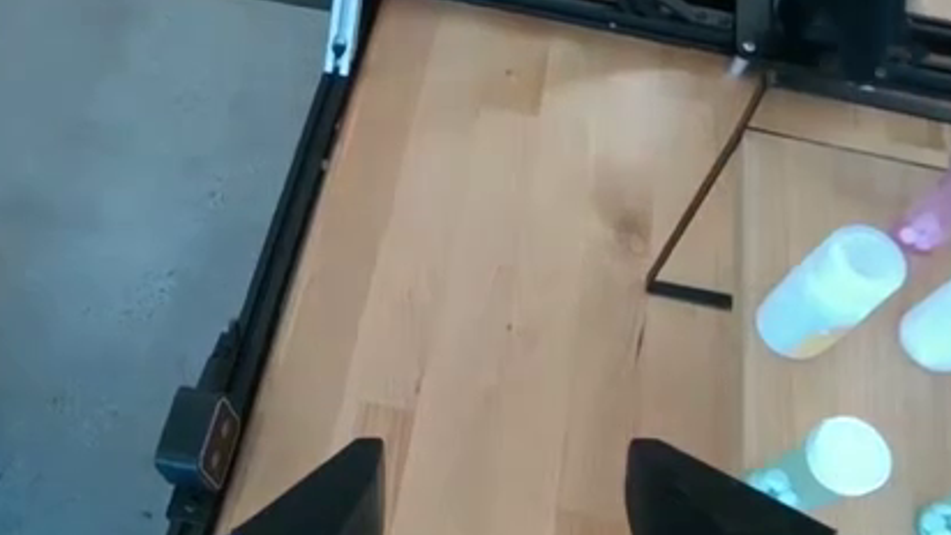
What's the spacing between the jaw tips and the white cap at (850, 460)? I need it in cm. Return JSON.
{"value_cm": 19.5}
